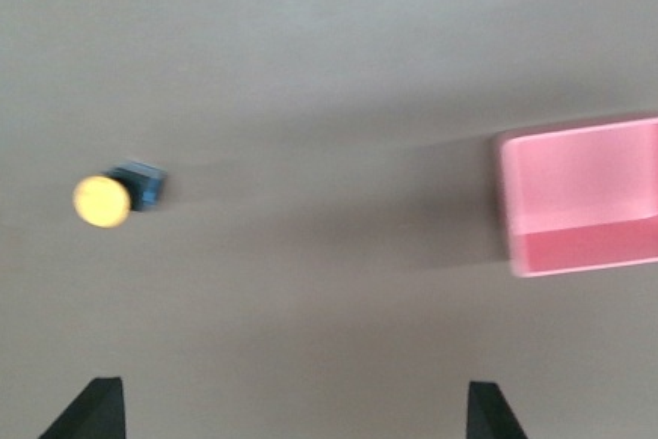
Placing a thin print of this photo face up on a lightbox and looking down, which side would the yellow button at pixel (103, 202) appear on: left or right?
Answer: left
If the image centre were the origin and the x-axis pointed left, would the pink bin at pixel (616, 192)'s x value be negative or positive?
Answer: negative
